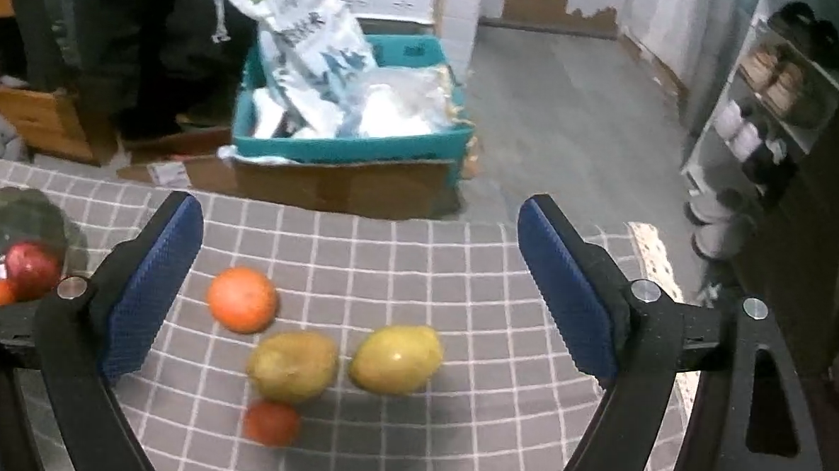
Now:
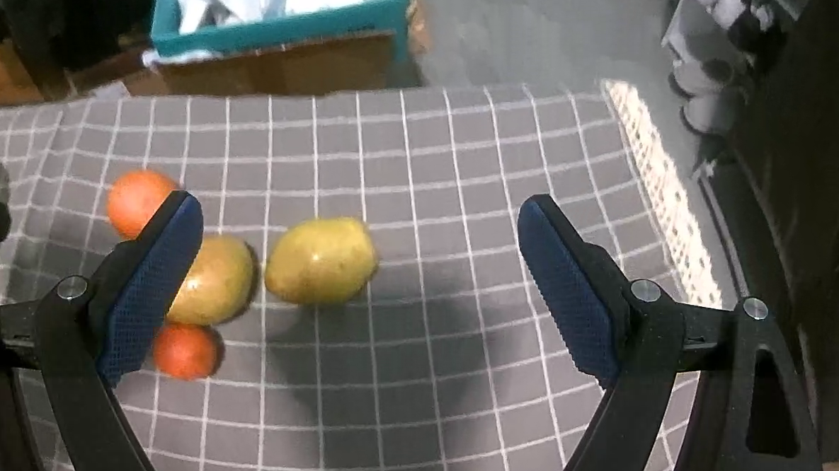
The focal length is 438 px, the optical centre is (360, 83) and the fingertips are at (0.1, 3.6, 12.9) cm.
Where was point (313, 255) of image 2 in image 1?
[396, 354]
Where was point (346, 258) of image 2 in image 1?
[422, 358]
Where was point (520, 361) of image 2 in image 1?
[546, 441]
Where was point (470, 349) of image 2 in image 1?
[506, 432]
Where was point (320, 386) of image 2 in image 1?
[383, 457]
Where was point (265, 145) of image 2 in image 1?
[348, 257]
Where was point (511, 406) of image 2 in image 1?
out of view
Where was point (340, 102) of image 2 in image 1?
[414, 228]
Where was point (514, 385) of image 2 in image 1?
[540, 460]
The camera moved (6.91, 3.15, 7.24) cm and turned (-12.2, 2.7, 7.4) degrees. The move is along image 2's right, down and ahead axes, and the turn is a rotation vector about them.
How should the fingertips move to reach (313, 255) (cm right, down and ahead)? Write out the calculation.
Same point in image 1: (396, 354)
Lens distortion: too large to triangulate
Estimated depth ≈ 27.0 cm
Right of the camera ≈ -3.1 cm
Down from the camera ≈ 11.3 cm
From the fingertips = (right, down, depth) − fingertips = (-3.1, 11.3, 27.0) − (0.1, 3.6, 12.9) = (-3.2, 7.7, 14.1) cm
Would closing now pinch that exact spot? no
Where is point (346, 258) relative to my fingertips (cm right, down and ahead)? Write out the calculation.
Same point in image 1: (422, 358)
Lens distortion: too large to triangulate
Estimated depth ≈ 27.4 cm
Right of the camera ≈ -0.9 cm
Down from the camera ≈ 11.6 cm
From the fingertips = (right, down, depth) − fingertips = (-0.9, 11.6, 27.4) − (0.1, 3.6, 12.9) = (-1.0, 8.0, 14.5) cm
Would closing now pinch that exact spot? no
